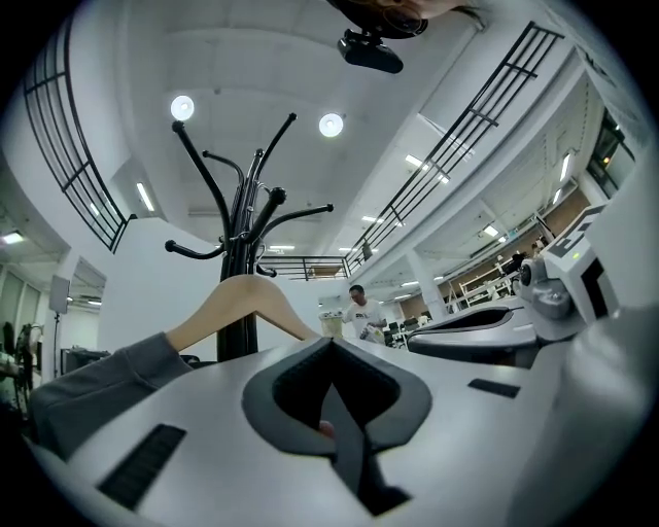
Q: Let me know the depth of the spot at column 301, row 307. A rough figure will do. Say it as you would aloud.
A: two hundred fifty-five centimetres
Q: What's the distance to the black coat rack near column 243, row 221 from the camera position? A rough figure will do. Say it as you would aloud.
A: twenty-nine centimetres
Q: Out of the spot at column 271, row 211 and the spot at column 353, row 174, which is closer in?
A: the spot at column 271, row 211
Q: Work out how far the black coat rack near column 243, row 221 is from the spot at column 207, row 231. A rough figure will do. Say it as you would aloud.
A: seven hundred six centimetres
Q: Need depth of the spot at column 207, row 231 from the camera. A rough figure will do. Say it as you would aloud.
A: five hundred thirty-one centimetres
Q: How far is the spot at column 380, row 126 away from the spot at column 234, row 155? A rough figure will do. Say it as you would aloud.
A: four hundred twenty-seven centimetres
Q: How far into the scene is the spot at column 306, row 183, counting from the camera? A rough figure will do. Say it as you would aloud.
A: four hundred ninety centimetres
